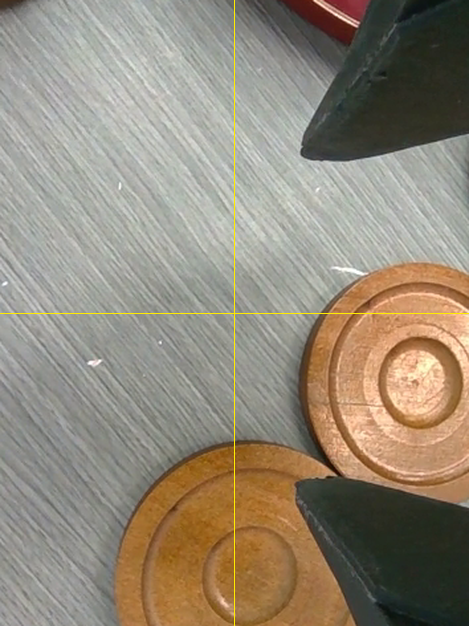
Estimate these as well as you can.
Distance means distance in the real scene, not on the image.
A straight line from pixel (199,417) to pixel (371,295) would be 0.092 metres long.
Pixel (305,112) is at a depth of 0.264 metres.
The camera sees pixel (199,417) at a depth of 0.246 metres.
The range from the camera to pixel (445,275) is 0.258 metres.
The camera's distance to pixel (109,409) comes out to 0.240 metres.
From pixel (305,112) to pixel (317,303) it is 0.089 metres.
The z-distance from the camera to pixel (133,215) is 0.247 metres.
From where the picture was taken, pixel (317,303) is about 0.259 metres away.
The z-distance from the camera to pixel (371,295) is 0.251 metres.
